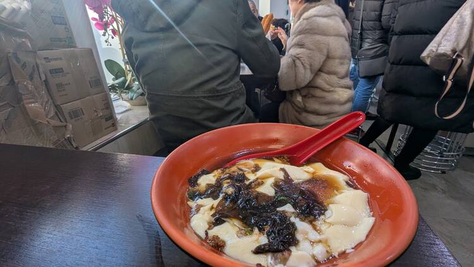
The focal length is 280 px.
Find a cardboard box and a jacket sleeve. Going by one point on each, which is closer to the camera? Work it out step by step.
Cardboard box: at (71, 74), depth ≈ 111.0 cm
Jacket sleeve: at (302, 60), depth ≈ 132.4 cm
Comparison: 111.0 < 132.4
Closer to the camera: cardboard box
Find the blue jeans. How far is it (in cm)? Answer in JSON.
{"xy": [362, 88], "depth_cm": 222.4}
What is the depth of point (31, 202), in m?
0.642
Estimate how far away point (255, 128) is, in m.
0.724
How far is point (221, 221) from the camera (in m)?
0.555
